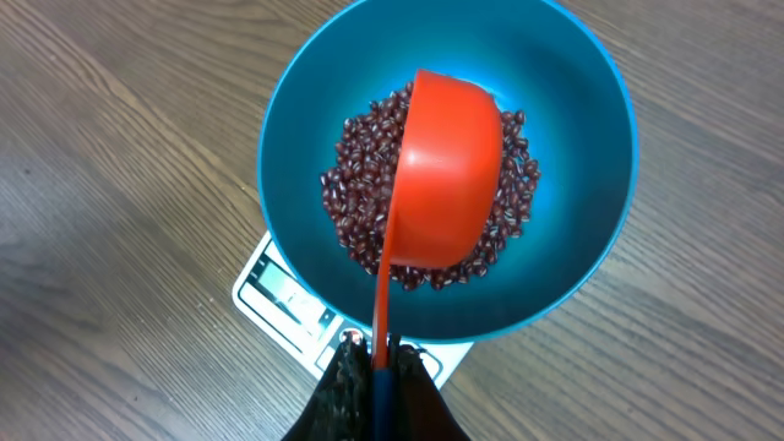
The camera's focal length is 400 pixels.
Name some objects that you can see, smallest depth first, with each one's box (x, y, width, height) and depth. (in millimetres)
- blue bowl: [258, 0, 380, 342], 200 mm
- white digital kitchen scale: [233, 232, 240, 156], 274 mm

